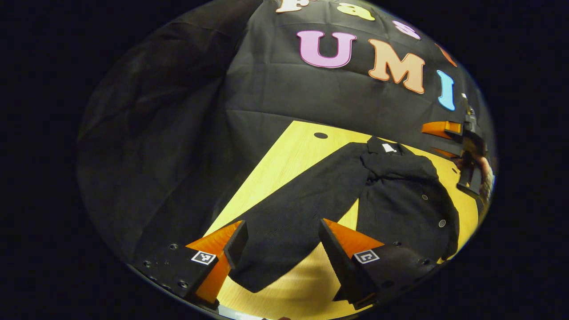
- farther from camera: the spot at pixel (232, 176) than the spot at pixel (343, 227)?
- yes
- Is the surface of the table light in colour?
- Yes, the table has a light, yellowish surface.
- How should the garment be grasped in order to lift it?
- Pinch a fabric edge gently, avoiding the buttons.
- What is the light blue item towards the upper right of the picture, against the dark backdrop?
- It is a decorative letter I.
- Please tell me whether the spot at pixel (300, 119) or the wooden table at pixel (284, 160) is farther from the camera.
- the spot at pixel (300, 119)
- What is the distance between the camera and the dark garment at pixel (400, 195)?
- 0.199 m
